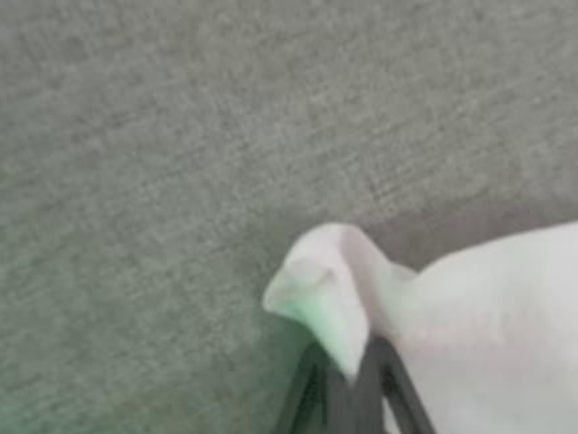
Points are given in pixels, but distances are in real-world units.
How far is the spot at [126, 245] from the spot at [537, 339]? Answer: 7.2 cm
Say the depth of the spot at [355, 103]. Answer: 12.0 cm
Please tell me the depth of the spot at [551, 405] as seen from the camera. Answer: 11.3 cm
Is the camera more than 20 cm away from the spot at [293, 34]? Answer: no
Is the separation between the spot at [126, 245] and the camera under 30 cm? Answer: yes
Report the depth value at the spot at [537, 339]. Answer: 11.3 cm
